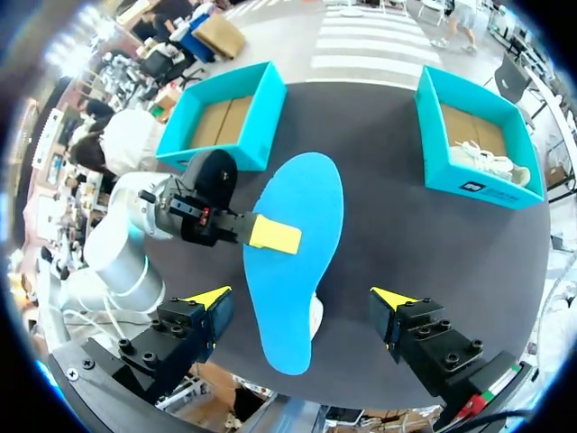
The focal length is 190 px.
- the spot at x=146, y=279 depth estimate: 22.7 cm.
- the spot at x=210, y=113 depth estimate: 58.4 cm.
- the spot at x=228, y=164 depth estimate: 20.8 cm.
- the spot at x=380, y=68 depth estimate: 126.0 cm.
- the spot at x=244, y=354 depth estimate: 44.2 cm.
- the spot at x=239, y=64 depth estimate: 172.0 cm.
